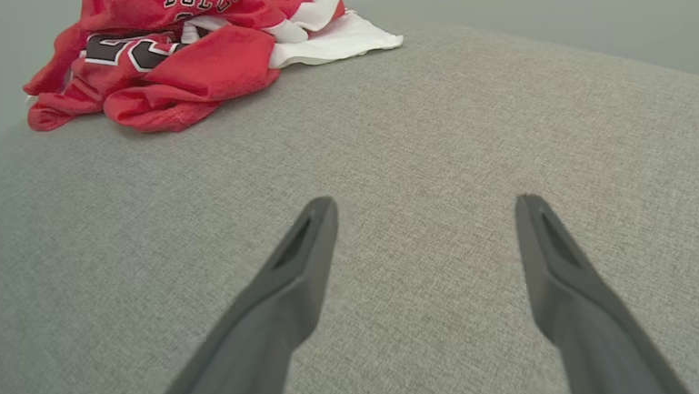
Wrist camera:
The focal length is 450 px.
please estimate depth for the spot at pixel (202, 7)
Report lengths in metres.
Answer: approx. 0.376 metres
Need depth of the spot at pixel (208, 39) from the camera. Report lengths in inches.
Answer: approx. 14.2 inches
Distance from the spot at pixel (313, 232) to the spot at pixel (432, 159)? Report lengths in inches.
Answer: approx. 8.0 inches
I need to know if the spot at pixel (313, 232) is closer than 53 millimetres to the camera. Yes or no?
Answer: no
